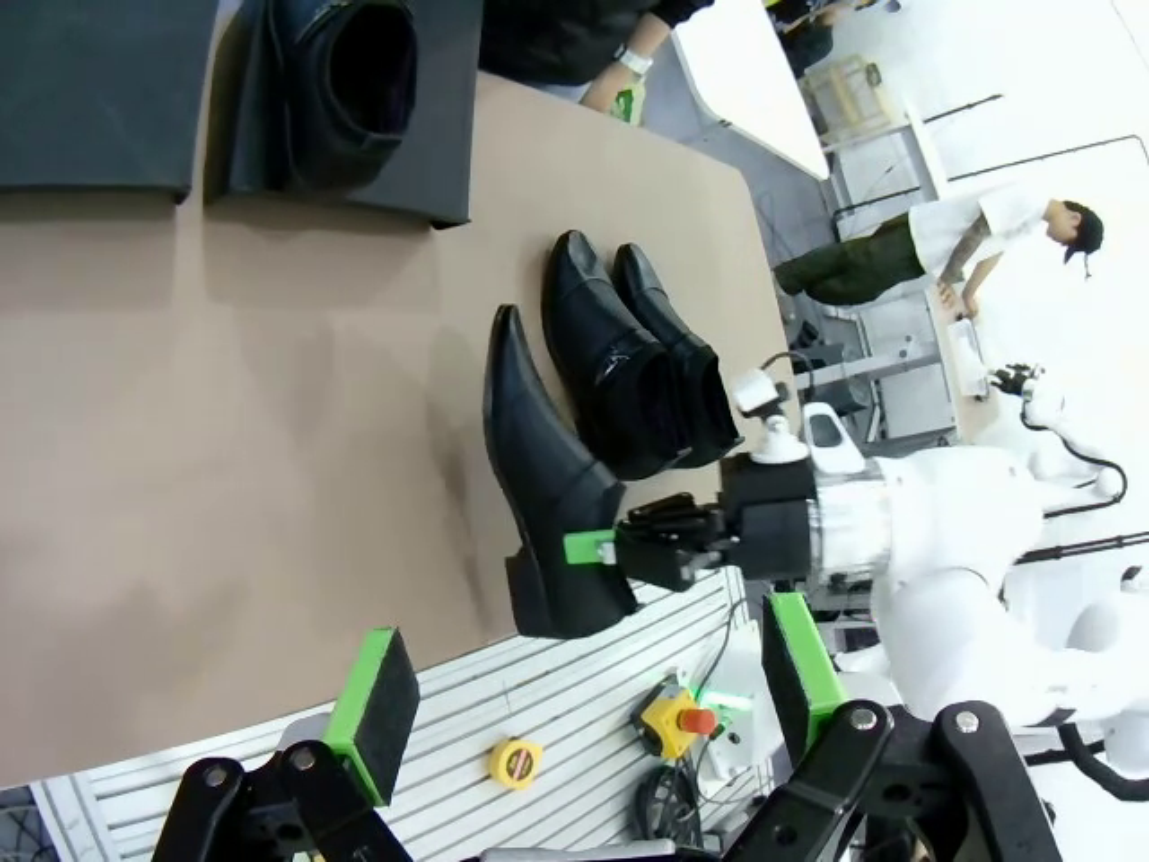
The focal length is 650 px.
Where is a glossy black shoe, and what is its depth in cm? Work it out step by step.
Location: (704, 399)
Endpoints: (642, 250), (713, 460)
Span in the image = √((713 − 642)² + (460 − 250)²) = 222 px
Physical span ≈ 25.9 cm
Distance = focal length × physical span / span in the image = 650 × 25.9 / 222 = 75.8 cm
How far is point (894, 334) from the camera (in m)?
3.491
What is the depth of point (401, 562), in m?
0.509
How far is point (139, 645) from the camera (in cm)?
34.9
